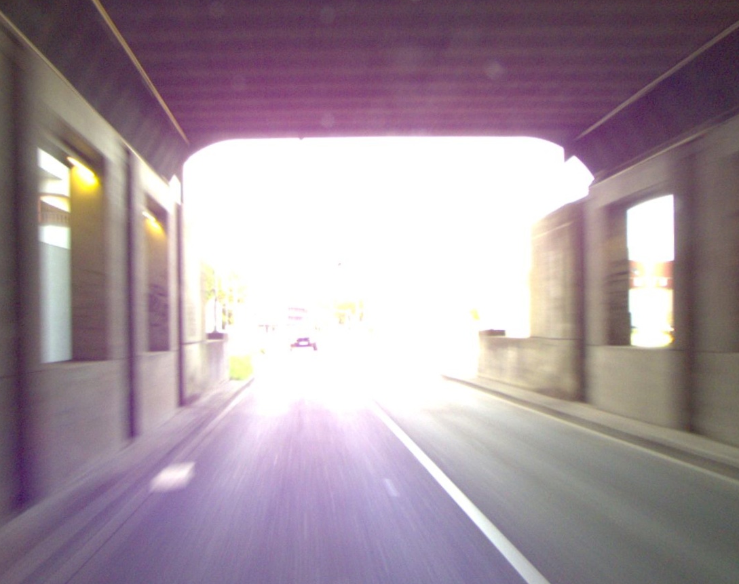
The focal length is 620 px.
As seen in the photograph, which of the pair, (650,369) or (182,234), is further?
(182,234)

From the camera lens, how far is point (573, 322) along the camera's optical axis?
11920 mm

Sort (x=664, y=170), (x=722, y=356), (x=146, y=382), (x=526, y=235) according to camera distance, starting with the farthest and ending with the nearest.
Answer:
1. (x=526, y=235)
2. (x=664, y=170)
3. (x=146, y=382)
4. (x=722, y=356)

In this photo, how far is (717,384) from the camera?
7988 millimetres

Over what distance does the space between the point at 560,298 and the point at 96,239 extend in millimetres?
8881

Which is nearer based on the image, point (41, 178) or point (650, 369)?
point (41, 178)

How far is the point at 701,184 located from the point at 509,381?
813cm

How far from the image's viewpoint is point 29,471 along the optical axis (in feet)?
15.3

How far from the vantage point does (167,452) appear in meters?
7.75

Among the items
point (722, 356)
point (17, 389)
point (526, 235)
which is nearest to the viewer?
point (17, 389)

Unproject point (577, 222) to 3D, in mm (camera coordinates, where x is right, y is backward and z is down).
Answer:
(3647, -11793, -1204)

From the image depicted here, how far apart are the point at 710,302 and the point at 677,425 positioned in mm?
1701

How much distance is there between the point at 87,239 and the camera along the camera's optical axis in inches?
269

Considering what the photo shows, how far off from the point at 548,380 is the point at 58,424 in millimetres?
10088

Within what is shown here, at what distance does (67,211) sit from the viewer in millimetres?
6827

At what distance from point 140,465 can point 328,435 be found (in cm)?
315

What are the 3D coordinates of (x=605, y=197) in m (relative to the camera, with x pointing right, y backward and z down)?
(3.73, -10.70, -1.49)

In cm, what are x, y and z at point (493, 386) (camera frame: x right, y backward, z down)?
(287, -1532, 236)

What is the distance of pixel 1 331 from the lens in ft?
15.0

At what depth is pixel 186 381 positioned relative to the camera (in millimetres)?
11215

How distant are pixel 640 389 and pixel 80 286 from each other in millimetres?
7947

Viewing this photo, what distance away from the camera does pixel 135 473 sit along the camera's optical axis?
6.60 meters

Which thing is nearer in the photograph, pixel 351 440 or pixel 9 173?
pixel 9 173
